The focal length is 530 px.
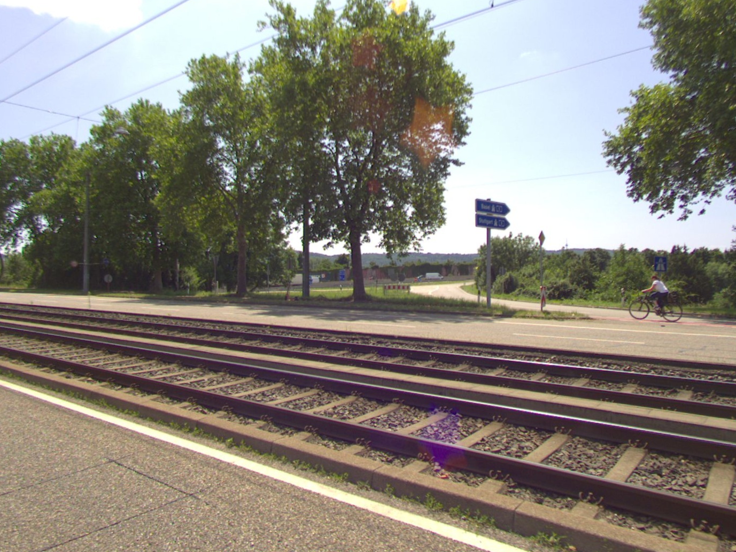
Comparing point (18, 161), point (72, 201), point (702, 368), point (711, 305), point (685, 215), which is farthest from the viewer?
point (18, 161)

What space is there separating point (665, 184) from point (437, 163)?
11953 mm

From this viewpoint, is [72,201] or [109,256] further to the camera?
[109,256]

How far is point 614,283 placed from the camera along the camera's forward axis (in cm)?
4301

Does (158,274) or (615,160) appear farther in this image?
(158,274)

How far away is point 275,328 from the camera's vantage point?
52.9ft

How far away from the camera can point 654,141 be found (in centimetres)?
2682

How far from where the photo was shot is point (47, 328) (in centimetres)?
1643

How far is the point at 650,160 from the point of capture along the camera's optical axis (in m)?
24.1

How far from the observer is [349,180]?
30411 mm

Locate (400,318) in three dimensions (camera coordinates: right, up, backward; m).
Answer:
(1.35, -1.69, -22.13)

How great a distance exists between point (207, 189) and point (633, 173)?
2592 centimetres

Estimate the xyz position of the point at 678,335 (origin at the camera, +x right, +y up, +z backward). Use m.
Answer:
(8.89, -1.65, -15.23)

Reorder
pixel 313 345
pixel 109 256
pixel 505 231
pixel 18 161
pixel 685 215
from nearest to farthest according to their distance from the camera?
1. pixel 313 345
2. pixel 505 231
3. pixel 685 215
4. pixel 109 256
5. pixel 18 161

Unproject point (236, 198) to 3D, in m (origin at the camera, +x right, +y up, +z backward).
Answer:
(-9.77, 5.62, -39.73)

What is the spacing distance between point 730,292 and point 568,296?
23379mm

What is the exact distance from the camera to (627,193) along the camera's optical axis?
2746 centimetres

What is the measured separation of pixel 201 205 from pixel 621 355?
32149mm

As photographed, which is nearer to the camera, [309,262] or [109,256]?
[309,262]

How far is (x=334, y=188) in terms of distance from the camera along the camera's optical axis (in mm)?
28822

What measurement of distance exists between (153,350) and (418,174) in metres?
19.0

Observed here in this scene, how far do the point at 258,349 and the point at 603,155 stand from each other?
23.2 meters

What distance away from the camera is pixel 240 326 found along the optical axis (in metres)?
16.7
